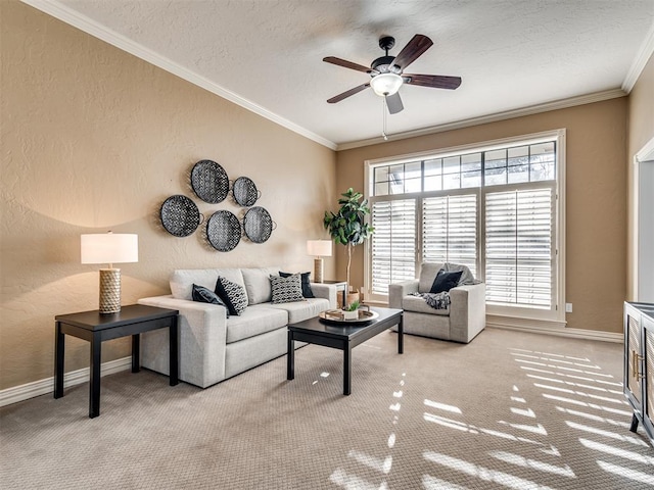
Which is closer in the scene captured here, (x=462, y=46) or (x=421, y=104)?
(x=462, y=46)

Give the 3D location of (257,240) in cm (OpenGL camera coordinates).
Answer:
(-93, 6, -463)

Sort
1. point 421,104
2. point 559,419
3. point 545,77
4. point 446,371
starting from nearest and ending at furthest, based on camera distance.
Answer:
point 559,419, point 446,371, point 545,77, point 421,104

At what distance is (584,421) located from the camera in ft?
7.45

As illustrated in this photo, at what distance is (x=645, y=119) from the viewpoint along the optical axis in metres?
3.36

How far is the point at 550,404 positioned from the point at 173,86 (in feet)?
14.4

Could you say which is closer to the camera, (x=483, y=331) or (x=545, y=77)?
(x=545, y=77)

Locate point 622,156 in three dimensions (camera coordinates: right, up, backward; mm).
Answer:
(3477, 1039, -4105)

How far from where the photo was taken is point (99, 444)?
198 centimetres

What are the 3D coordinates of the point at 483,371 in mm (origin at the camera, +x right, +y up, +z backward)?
(1428, -1149, -3180)

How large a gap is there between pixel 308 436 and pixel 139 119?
10.3ft

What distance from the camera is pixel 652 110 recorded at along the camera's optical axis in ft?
10.2

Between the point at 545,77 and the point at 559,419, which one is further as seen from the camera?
the point at 545,77

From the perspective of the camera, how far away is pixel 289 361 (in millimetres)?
2926

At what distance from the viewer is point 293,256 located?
5379 mm

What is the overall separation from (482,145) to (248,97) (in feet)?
10.9

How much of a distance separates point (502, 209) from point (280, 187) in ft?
10.3

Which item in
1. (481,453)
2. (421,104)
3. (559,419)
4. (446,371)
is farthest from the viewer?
(421,104)

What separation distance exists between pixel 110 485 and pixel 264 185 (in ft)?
12.2

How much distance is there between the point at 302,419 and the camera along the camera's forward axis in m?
2.26

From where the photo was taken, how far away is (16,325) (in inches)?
101

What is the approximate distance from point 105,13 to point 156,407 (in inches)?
121

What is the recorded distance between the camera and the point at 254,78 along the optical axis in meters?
3.85
